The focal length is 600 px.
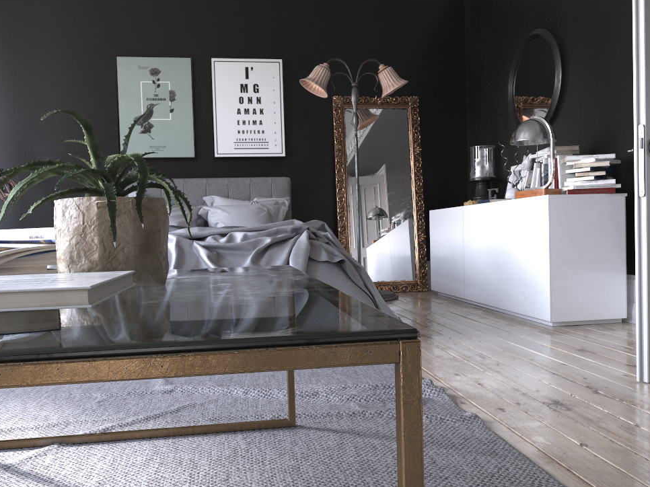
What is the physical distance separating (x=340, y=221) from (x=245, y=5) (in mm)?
2548

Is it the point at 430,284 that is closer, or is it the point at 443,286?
the point at 443,286

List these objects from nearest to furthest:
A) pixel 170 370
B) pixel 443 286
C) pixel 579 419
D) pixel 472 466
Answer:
pixel 170 370 < pixel 472 466 < pixel 579 419 < pixel 443 286

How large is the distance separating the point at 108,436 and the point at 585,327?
316 cm

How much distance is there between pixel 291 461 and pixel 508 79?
16.6 feet

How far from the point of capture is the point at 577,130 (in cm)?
471

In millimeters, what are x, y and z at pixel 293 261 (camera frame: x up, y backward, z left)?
(-113, -3776, 198)

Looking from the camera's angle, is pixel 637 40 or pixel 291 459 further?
pixel 637 40

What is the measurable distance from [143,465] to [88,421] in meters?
0.55

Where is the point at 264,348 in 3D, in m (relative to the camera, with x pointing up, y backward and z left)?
(-0.11, -0.61, 0.06)

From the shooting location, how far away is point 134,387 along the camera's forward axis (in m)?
2.67

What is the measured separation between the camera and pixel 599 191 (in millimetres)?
3989

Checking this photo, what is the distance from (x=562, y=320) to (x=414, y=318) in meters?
1.09

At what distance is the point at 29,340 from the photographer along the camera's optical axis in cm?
63

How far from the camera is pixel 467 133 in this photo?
6899 millimetres

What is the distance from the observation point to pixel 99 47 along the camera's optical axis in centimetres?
628

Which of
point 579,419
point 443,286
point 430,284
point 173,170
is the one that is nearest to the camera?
point 579,419

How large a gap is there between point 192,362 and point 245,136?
6.05 meters

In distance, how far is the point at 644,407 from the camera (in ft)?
7.15

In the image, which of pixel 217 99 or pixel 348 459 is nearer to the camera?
pixel 348 459

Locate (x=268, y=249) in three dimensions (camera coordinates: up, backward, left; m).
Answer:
(-0.04, -3.87, 0.37)

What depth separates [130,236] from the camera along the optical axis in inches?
48.6

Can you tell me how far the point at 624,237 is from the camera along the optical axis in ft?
13.2
